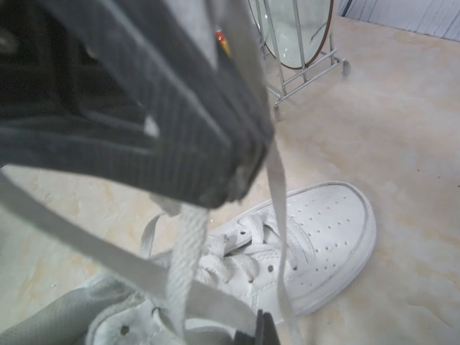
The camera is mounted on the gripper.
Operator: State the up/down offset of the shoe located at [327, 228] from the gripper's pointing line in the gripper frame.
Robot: up: 0.1cm
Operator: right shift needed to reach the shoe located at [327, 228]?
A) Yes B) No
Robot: A
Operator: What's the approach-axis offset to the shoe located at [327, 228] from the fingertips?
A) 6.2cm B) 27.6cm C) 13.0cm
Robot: A
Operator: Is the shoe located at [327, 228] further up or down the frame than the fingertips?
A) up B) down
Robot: A
